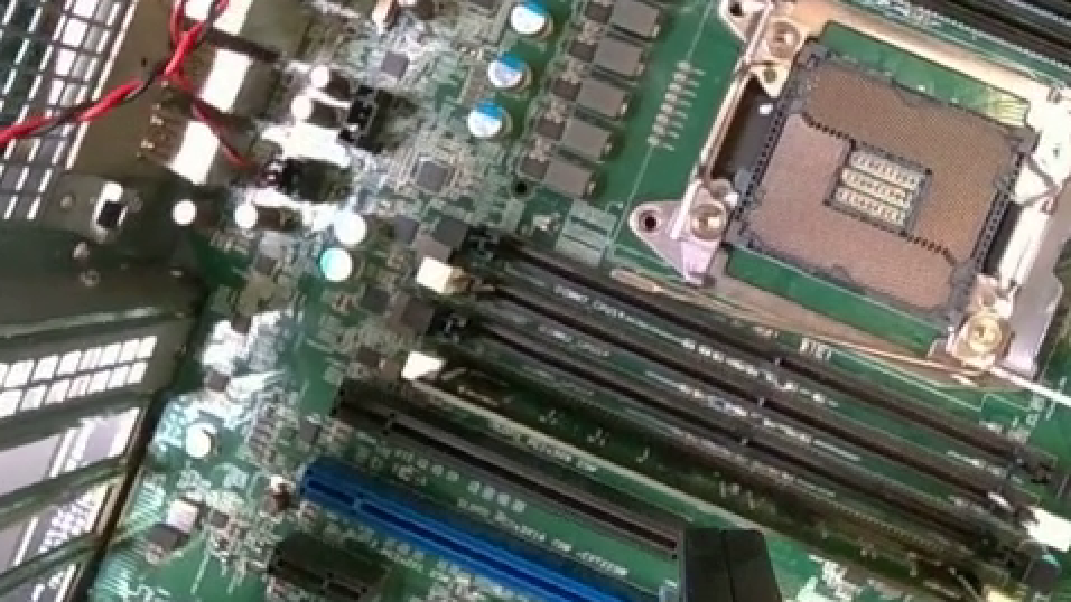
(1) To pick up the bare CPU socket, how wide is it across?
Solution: 0.056 meters.
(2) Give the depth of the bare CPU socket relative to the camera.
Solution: 0.212 meters.
